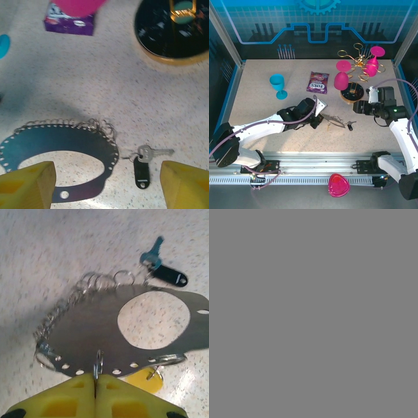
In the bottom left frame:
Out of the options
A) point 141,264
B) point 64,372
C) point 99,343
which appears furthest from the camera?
point 141,264

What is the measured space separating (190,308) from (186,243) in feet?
0.298

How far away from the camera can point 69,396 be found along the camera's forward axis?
0.240 ft

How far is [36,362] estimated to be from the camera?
219mm

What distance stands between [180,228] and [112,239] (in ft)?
0.324

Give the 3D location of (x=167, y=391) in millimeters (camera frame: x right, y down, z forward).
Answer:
(64, 80, 236)

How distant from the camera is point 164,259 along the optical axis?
0.282 meters

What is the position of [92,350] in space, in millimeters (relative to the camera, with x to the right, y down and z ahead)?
(-12, 37, 227)

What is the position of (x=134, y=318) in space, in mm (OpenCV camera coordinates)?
(33, 5, 252)

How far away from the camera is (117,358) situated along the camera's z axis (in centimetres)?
22.5

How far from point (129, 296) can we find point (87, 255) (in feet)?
0.226

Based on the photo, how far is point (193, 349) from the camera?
25.5cm

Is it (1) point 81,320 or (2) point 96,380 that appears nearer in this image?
(2) point 96,380

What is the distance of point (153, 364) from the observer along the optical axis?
0.760 feet

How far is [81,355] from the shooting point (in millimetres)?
222

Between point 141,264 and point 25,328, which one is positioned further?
point 141,264

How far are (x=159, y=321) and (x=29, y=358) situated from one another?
145 mm

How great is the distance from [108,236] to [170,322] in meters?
0.128

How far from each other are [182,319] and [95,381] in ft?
0.661

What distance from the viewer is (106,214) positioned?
0.937 feet

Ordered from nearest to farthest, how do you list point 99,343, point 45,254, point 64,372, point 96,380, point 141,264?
point 96,380 < point 64,372 < point 99,343 < point 45,254 < point 141,264

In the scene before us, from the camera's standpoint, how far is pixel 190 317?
26.5 centimetres

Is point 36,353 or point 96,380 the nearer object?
point 96,380
